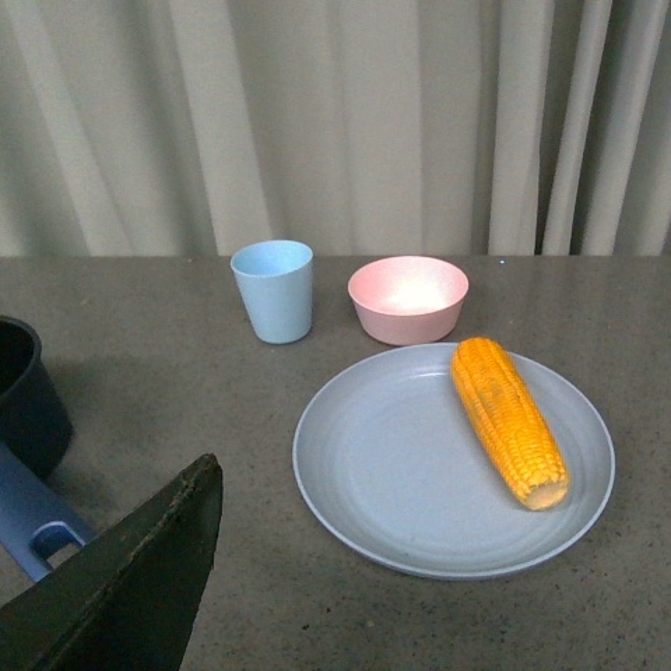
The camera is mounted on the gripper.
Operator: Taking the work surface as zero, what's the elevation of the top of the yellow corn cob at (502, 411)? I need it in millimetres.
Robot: 54 mm
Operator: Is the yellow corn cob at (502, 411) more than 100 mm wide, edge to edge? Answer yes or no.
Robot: no
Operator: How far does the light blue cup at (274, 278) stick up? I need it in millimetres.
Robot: 83 mm
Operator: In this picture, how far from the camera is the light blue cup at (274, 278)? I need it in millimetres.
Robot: 499 mm
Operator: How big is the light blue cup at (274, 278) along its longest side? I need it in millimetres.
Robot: 103 mm
